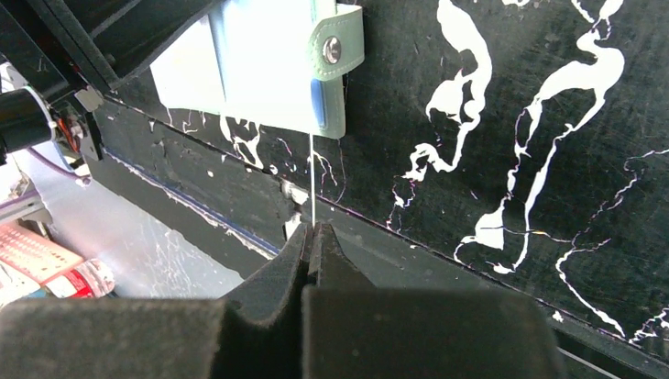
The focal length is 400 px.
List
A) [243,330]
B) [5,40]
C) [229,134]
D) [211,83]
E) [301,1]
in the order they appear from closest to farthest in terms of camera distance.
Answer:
[243,330], [5,40], [301,1], [211,83], [229,134]

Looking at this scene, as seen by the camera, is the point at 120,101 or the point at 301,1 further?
the point at 120,101

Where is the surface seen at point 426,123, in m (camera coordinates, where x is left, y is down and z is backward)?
(-0.040, -0.029, -0.173)

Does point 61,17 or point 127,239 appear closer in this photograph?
point 61,17

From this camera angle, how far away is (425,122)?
0.173 metres

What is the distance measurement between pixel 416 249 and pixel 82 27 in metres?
0.176

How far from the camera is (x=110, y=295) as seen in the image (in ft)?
2.217

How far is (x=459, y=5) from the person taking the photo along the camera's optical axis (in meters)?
0.143

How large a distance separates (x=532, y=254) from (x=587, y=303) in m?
0.028

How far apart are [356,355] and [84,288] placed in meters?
0.724

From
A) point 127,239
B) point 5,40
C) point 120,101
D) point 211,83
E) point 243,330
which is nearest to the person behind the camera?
point 243,330

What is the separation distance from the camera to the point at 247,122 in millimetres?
248

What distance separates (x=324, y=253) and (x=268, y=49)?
13.2 centimetres

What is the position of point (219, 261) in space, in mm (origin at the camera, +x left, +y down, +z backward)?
(104, 64, -359)

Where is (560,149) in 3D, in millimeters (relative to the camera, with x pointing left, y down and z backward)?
(-82, -15, -144)

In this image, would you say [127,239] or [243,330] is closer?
[243,330]

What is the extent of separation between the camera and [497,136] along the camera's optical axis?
0.156 meters

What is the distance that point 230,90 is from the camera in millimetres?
232

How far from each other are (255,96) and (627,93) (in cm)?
17.0

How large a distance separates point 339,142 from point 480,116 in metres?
0.076

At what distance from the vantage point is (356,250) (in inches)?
9.41

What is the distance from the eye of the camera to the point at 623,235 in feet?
0.471

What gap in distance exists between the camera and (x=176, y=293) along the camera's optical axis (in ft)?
1.587
